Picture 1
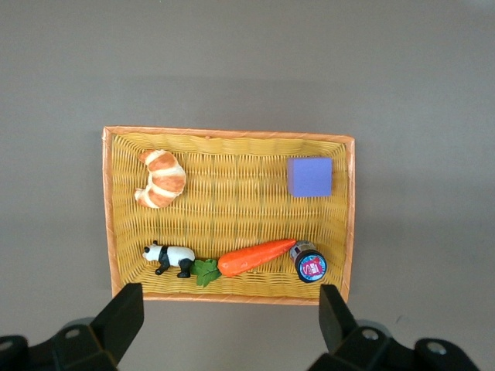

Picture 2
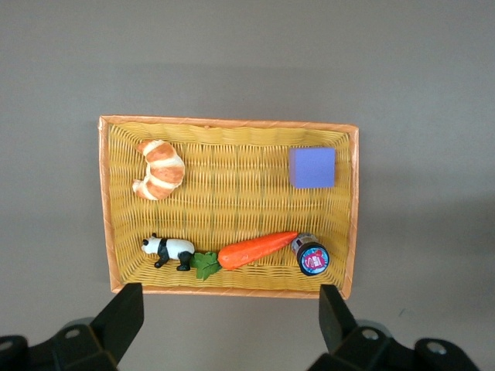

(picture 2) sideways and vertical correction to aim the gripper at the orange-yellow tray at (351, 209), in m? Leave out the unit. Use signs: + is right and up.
(0.170, 0.004)
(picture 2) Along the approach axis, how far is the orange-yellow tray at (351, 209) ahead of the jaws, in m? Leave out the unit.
0.308
